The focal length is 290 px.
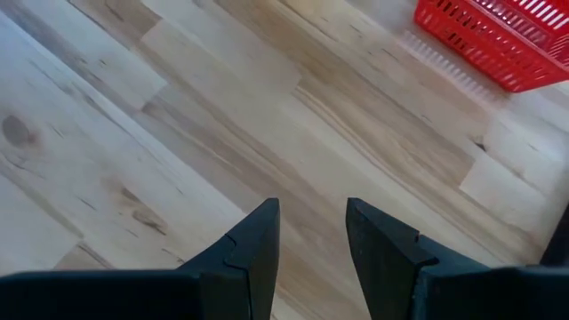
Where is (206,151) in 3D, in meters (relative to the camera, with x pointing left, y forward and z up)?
(0.069, 0.240, 0.007)

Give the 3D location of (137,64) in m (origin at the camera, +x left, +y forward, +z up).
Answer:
(0.135, 0.253, 0.084)

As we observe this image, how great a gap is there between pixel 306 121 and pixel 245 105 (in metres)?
0.055

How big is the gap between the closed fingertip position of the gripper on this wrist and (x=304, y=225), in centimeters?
12.8

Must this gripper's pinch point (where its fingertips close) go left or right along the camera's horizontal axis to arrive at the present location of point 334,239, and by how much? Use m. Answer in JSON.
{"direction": "right", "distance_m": 0.025}

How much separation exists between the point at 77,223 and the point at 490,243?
0.332m

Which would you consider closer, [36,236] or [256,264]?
[256,264]

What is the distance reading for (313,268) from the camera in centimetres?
22.5

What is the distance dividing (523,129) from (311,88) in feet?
0.671

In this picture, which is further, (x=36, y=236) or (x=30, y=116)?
(x=30, y=116)

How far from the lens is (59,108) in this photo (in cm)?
23.7

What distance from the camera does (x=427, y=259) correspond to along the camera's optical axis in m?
0.063

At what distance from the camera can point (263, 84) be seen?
25.9 cm

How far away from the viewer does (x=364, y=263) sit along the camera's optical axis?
8.7 centimetres

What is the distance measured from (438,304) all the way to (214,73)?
24.8 cm

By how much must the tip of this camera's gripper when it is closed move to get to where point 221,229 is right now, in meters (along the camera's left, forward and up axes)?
(0.064, 0.117, -0.036)

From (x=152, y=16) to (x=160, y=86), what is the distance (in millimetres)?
73

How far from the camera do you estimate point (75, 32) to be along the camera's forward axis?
0.255 m

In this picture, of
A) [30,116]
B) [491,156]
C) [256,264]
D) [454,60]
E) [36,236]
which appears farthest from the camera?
[454,60]

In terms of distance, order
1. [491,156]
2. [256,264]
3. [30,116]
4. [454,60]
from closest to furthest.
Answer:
1. [256,264]
2. [30,116]
3. [491,156]
4. [454,60]

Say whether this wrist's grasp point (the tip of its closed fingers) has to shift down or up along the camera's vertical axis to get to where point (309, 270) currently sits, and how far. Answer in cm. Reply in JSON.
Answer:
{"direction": "down", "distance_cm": 6.8}

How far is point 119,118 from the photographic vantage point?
0.786 ft

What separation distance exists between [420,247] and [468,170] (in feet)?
0.749

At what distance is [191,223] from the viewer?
0.738 feet

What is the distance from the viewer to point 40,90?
0.239 m

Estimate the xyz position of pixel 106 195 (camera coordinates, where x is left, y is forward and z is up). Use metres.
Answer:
(0.144, 0.224, -0.027)
